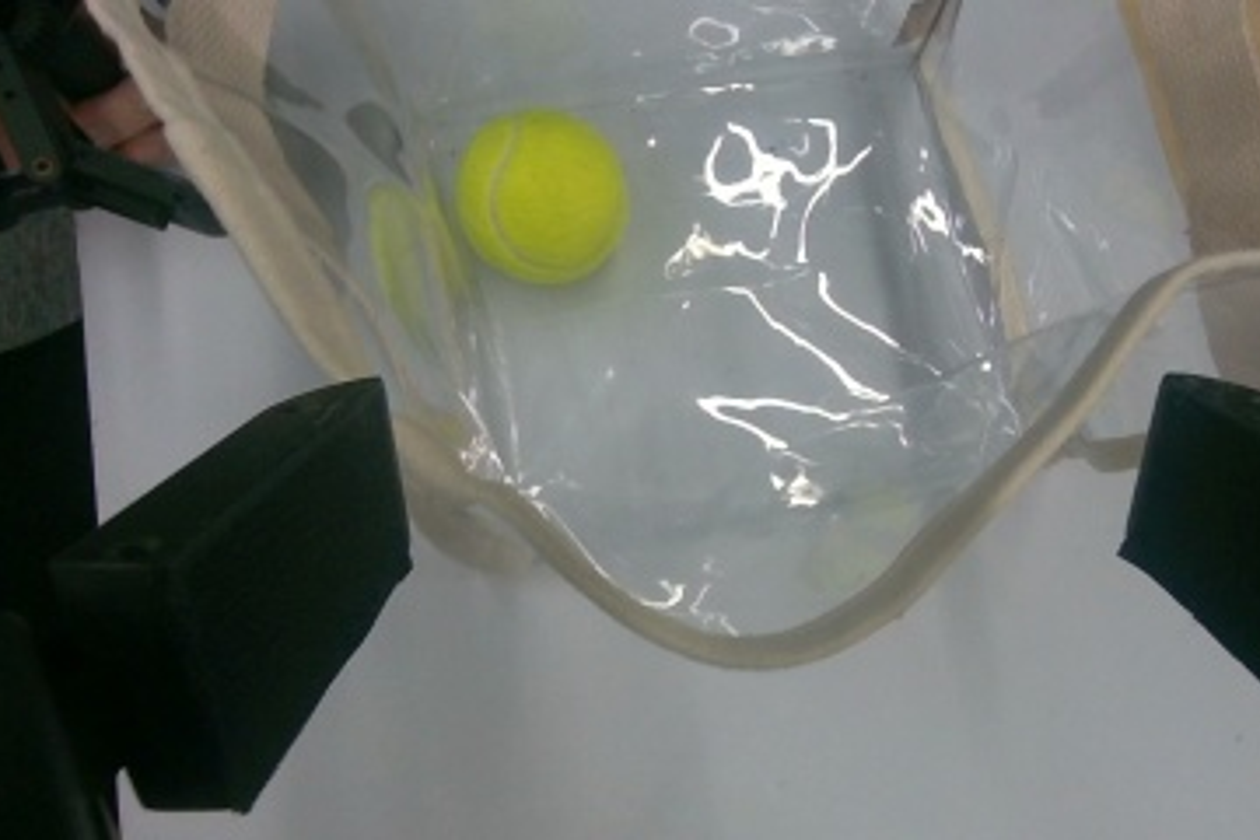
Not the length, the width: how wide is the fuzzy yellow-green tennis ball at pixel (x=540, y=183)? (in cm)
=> 6.4 centimeters
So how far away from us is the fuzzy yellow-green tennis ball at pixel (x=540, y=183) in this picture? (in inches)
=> 11.2 inches
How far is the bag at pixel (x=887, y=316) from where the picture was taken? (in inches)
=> 13.5 inches
